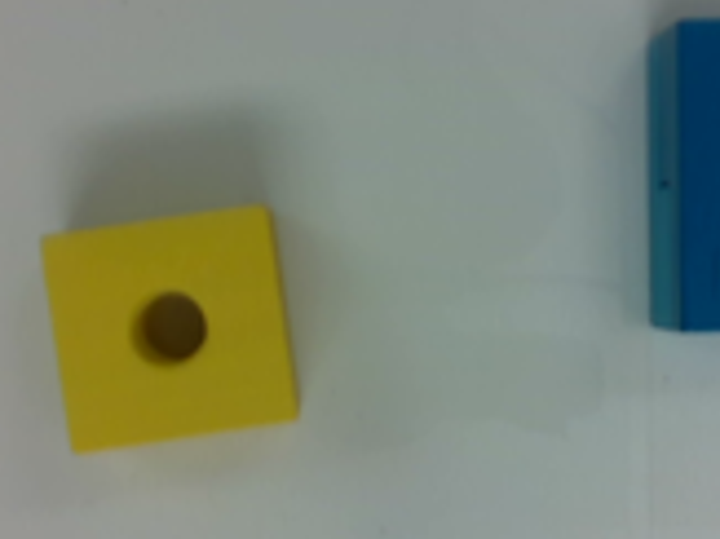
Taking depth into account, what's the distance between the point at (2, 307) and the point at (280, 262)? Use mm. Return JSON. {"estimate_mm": 67}
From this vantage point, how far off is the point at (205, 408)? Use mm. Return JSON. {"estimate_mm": 297}
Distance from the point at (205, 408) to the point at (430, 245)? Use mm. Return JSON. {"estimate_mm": 70}
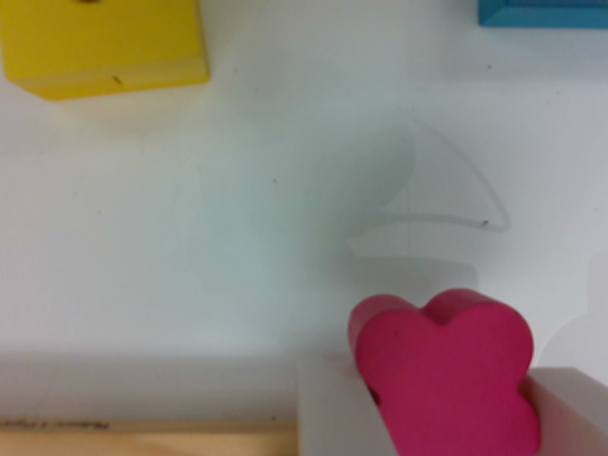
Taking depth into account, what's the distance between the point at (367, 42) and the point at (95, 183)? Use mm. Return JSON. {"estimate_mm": 96}
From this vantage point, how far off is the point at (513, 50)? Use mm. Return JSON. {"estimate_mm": 190}
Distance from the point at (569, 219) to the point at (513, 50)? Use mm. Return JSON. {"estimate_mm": 58}
